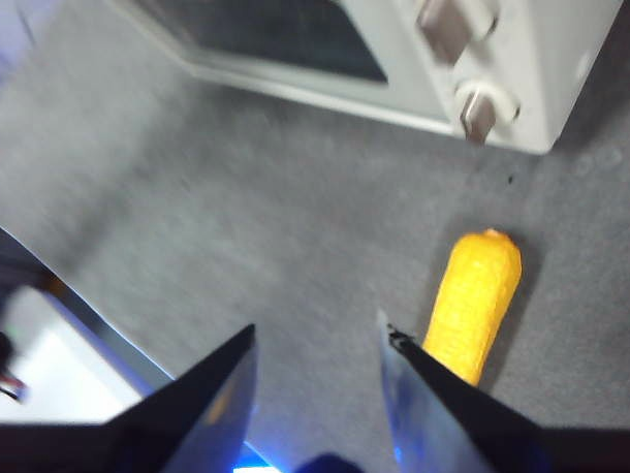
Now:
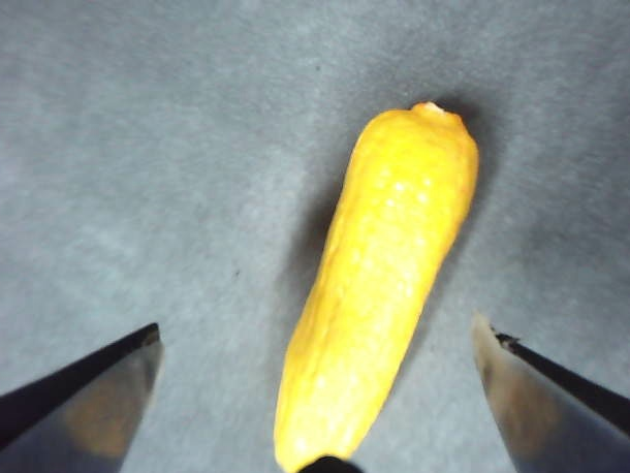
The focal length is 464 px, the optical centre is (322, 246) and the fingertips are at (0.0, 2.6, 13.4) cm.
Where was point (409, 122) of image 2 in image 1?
[478, 236]
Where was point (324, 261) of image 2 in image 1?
[435, 306]
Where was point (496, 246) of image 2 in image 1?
[544, 311]
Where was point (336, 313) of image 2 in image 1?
[440, 326]
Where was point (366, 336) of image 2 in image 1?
[457, 337]
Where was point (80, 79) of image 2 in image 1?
[317, 232]
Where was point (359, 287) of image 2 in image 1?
[452, 315]
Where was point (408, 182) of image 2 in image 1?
[477, 261]
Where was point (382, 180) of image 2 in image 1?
[464, 262]
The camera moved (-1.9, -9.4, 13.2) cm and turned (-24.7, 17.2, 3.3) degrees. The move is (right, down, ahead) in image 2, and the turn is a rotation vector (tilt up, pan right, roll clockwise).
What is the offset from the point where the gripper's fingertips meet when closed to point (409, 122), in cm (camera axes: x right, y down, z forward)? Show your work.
In image 1: (478, 236)
Lens distortion: small
Without the rotation = (478, 236) rotated by (24.7, -17.2, -3.3) degrees = (333, 20)
Shift in y = 20 - 122 = -102 px
Pixels from centre = 20 - 246 = -226 px
Depth = (focal length * move down - pixels from centre * move ahead) / shift = (464 * (-9.4) - (-226) * 13.2) / (-102) = (-4361.6 - (-2983.2)) / (-102) = -1378.4 / (-102) = 13.5 cm
Right of the camera = (x - centre x) * depth / focal length = (409 - 322) * 13.5 / 464 = 2.5 cm
Down from the camera = (y - centre y) * depth / focal length = (122 - 246) * 13.5 / 464 = -3.6 cm
From the fingertips = (right, down, depth) - fingertips = (2.5, -3.6, 13.5) - (0.0, 2.6, 13.4) = (2.5, -6.2, 0.1) cm
Is that point where the fingertips would close? no
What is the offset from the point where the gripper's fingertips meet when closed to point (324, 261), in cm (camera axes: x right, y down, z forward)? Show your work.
In image 1: (435, 306)
Lens distortion: small
Without the rotation = (435, 306) rotated by (24.7, -17.2, -3.3) degrees = (290, 98)
Shift in y = 98 - 261 = -163 px
Pixels from centre = 98 - 246 = -148 px
Depth = (focal length * move down - pixels from centre * move ahead) / shift = (464 * (-9.4) - (-148) * 13.2) / (-163) = (-4361.6 - (-1953.6)) / (-163) = -2408 / (-163) = 14.8 cm
Right of the camera = (x - centre x) * depth / focal length = (324 - 322) * 14.8 / 464 = 0.1 cm
Down from the camera = (y - centre y) * depth / focal length = (261 - 246) * 14.8 / 464 = 0.5 cm
From the fingertips = (right, down, depth) - fingertips = (0.1, 0.5, 14.8) - (0.0, 2.6, 13.4) = (0.1, -2.1, 1.4) cm
Is that point where the fingertips would close? no
